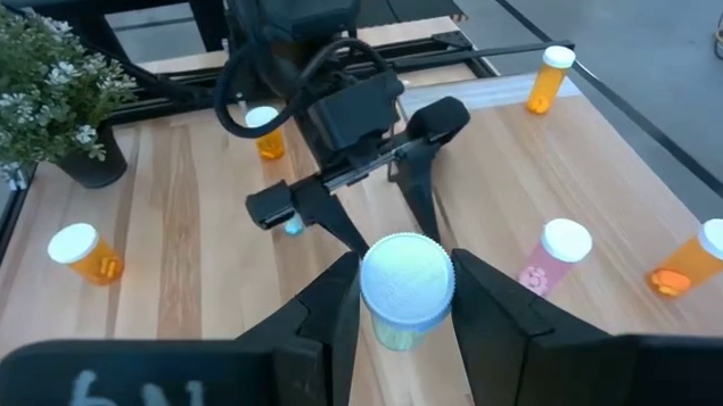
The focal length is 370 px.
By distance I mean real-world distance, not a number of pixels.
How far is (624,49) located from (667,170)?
3.469 feet

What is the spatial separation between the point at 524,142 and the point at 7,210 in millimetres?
645

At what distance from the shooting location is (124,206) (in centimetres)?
49.5

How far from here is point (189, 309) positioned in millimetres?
403

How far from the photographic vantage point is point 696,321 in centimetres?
23.7

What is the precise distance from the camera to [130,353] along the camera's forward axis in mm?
35

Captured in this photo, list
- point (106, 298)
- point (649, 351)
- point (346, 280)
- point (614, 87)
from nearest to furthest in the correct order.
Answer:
point (649, 351) < point (346, 280) < point (106, 298) < point (614, 87)

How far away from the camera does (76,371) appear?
1.43 inches

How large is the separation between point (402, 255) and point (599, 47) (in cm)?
279.1

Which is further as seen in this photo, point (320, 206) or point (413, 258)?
point (320, 206)

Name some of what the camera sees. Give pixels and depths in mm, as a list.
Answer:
- green bottle [404,291]: 93 mm

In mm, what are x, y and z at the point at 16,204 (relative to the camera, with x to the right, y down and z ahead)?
(-466, 2, 500)

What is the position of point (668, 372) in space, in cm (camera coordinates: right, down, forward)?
(3.0, 1.6, 3.5)

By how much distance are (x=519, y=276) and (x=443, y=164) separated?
119 millimetres

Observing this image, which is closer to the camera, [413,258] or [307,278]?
[413,258]

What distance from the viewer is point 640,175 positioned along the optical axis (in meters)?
0.317

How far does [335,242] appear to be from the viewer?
0.452 m

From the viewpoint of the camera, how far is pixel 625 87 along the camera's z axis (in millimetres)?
1989
